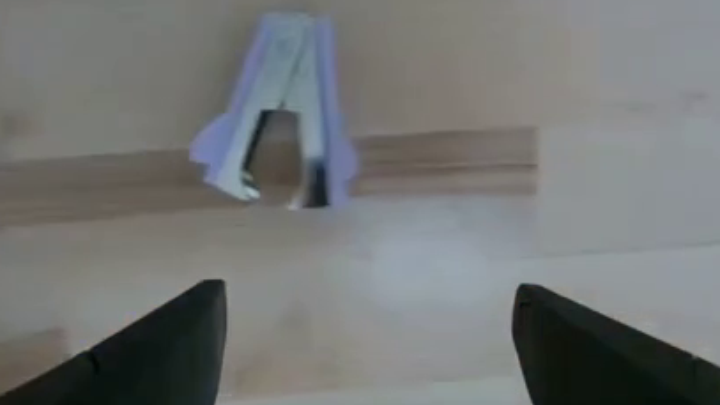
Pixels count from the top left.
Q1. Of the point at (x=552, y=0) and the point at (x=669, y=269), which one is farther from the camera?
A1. Farther: the point at (x=669, y=269)

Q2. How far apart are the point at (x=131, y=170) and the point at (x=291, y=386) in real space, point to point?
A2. The distance is about 9.0 cm.

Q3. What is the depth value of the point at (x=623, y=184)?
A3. Maybe 19.4 cm.

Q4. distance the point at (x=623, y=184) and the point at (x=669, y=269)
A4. Around 3.7 cm, point to point.

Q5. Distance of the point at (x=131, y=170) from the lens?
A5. It's 17.1 cm away.

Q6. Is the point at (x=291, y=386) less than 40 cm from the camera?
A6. Yes

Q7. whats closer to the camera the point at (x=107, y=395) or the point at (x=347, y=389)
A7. It looks like the point at (x=107, y=395) is nearer.

